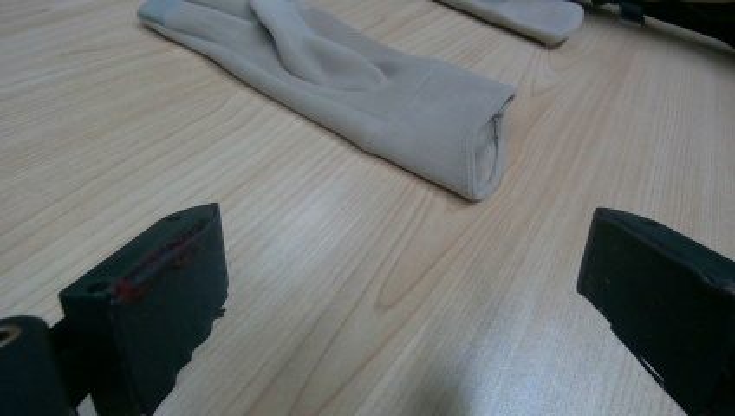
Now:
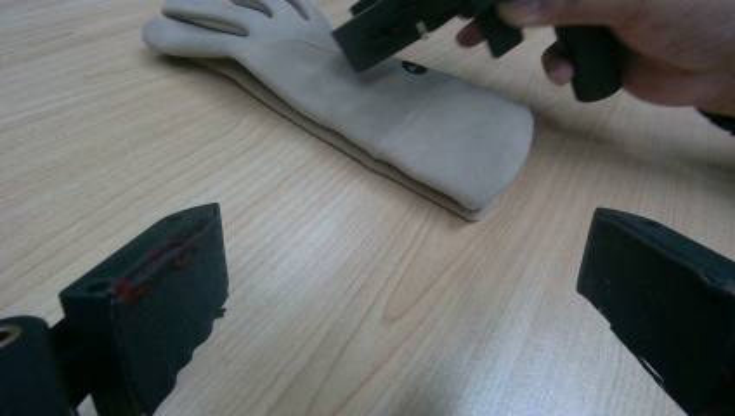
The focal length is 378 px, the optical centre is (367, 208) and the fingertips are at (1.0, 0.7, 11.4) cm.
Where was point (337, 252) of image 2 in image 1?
[327, 236]
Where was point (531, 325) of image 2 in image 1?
[533, 311]
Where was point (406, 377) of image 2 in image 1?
[400, 367]
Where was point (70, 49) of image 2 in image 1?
[47, 25]
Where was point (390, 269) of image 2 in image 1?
[384, 253]
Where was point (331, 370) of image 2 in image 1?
[321, 360]
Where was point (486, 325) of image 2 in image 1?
[485, 311]
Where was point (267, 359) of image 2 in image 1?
[252, 349]
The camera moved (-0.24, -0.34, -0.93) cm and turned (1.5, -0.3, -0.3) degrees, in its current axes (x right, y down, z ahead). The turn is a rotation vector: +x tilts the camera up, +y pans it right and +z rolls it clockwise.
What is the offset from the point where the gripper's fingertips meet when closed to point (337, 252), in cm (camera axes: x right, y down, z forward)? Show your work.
Match in image 1: (327, 236)
Lens distortion: small
Corrected for the turn = (327, 236) rotated by (-1.5, 0.3, 0.3) degrees = (329, 246)
Shift in x = 329 − 337 = -8 px, too small to triangulate
Depth ≈ 16.0 cm
Right of the camera = (x − centre x) × depth ÷ focal length = (337 − 367) × 16.0 ÷ 378 = -1.3 cm
Down from the camera = (y − centre y) × depth ÷ focal length = (252 − 208) × 16.0 ÷ 378 = 1.9 cm
From the fingertips = (right, down, depth) − fingertips = (-1.3, 1.9, 16.0) − (1.0, 0.7, 11.4) = (-2.3, 1.2, 4.6) cm
Between the fingers? no
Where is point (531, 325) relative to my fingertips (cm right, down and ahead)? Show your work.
Match in image 1: (533, 311)
Lens distortion: small
Corrected for the turn = (533, 311) rotated by (-1.5, 0.3, 0.3) degrees = (536, 323)
Shift in x = 536 − 531 = 5 px, too small to triangulate
Depth ≈ 14.8 cm
Right of the camera = (x − centre x) × depth ÷ focal length = (531 − 367) × 14.8 ÷ 378 = 6.4 cm
Down from the camera = (y − centre y) × depth ÷ focal length = (325 − 208) × 14.8 ÷ 378 = 4.6 cm
From the fingertips = (right, down, depth) − fingertips = (6.4, 4.6, 14.8) − (1.0, 0.7, 11.4) = (5.4, 3.9, 3.4) cm
Between the fingers? no
